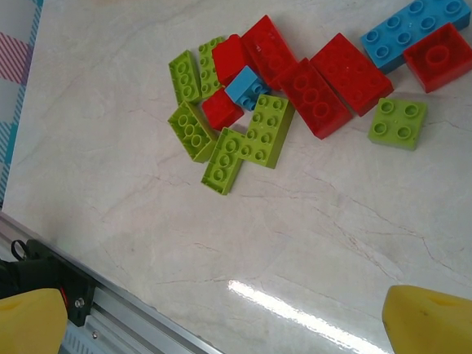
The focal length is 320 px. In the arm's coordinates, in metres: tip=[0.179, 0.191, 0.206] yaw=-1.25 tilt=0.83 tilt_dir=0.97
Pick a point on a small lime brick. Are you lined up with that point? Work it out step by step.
Small lime brick: at (396, 125)
Where the gripper would land if lowered straight down: (359, 260)
Error right in the picture ≈ 0.038 m
Error up in the picture ≈ 0.099 m
Picture right, in the arm's axes = (cos(yaw), sin(yaw)) = (cos(-1.25), sin(-1.25)) = (0.315, -0.949)
Picture up, in the arm's axes = (-sin(yaw), cos(yaw)) = (0.949, 0.315)
Move = error right * picture right + error up * picture up = 0.038 * (0.315, -0.949) + 0.099 * (0.949, 0.315) = (0.106, -0.005) m
New position = tip + move = (0.179, 0.191) + (0.106, -0.005) = (0.285, 0.186) m
Distance to move = sqrt(0.106^2 + (-0.005)^2) = 0.106 m
Lined up (within 0.02 m)? 0.106 >= 0.02, so no
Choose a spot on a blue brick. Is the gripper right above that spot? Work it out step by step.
Blue brick: at (244, 90)
Where the gripper would land if lowered straight down: (359, 260)
Error right in the picture ≈ -0.081 m
Error up in the picture ≈ 0.155 m
Picture right, in the arm's axes = (cos(yaw), sin(yaw)) = (cos(-1.25), sin(-1.25)) = (0.315, -0.949)
Picture up, in the arm's axes = (-sin(yaw), cos(yaw)) = (0.949, 0.315)
Move = error right * picture right + error up * picture up = -0.081 * (0.315, -0.949) + 0.155 * (0.949, 0.315) = (0.122, 0.126) m
New position = tip + move = (0.179, 0.191) + (0.122, 0.126) = (0.301, 0.317) m
Distance to move = sqrt(0.122^2 + 0.126^2) = 0.175 m
Lined up (within 0.02 m)? 0.175 >= 0.02, so no
